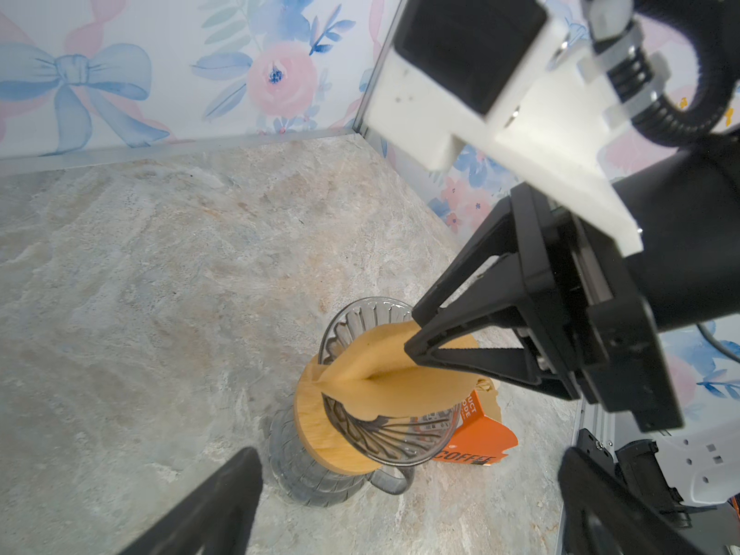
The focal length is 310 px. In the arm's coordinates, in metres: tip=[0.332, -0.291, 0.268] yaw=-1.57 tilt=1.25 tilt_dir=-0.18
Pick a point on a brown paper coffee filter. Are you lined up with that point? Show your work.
Brown paper coffee filter: at (373, 378)
Spot straight below the gripper: (265, 545)
Offset right in the picture ~ 0.010 m
Offset up in the picture ~ 0.057 m
Picture right, in the arm's axes = (cos(yaw), sin(yaw)) = (cos(-1.57), sin(-1.57)) = (0.001, -1.000)
Picture up, in the arm's axes = (-sin(yaw), cos(yaw)) = (1.000, 0.001)
Move = offset right * picture right + offset up * picture up = 0.010 * (0.001, -1.000) + 0.057 * (1.000, 0.001) = (0.057, -0.010) m
Target = tip + move = (0.332, -0.291) + (0.057, -0.010) = (0.389, -0.301) m
Length of the move = sqrt(0.057**2 + (-0.010)**2) = 0.058 m
Lined up (within 0.02 m)? 0.058 >= 0.02, so no
